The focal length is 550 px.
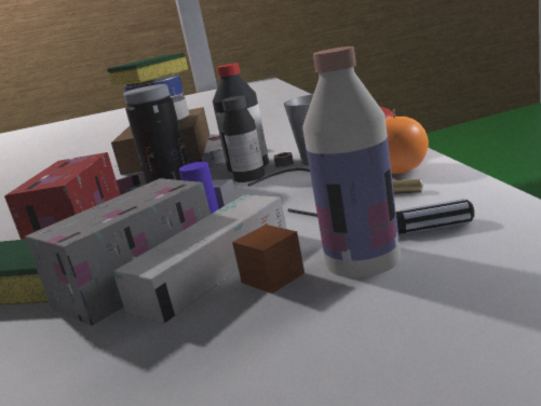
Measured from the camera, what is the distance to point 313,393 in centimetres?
30.9

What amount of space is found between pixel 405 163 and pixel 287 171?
177mm

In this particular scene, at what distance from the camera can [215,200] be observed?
2.040 feet

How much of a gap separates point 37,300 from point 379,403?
33.4 cm

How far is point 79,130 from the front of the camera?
1.467 metres

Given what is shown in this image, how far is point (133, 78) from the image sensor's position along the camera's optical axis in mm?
786

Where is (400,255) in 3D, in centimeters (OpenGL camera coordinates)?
(10.5, -4.3, -44.1)

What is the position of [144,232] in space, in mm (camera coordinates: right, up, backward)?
(-106, -25, -463)

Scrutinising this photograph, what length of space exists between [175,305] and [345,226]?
144 millimetres

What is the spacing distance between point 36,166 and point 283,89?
68.2 cm

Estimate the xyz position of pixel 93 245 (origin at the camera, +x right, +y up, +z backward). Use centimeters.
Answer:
(-13.8, -3.3, -42.9)

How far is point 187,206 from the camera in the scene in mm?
496

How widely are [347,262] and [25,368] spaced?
24.8cm

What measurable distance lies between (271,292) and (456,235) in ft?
0.547

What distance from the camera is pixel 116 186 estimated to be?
2.331ft

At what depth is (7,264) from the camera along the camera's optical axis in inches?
19.77

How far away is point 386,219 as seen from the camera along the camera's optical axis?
1.363 ft

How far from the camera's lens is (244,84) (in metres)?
0.757
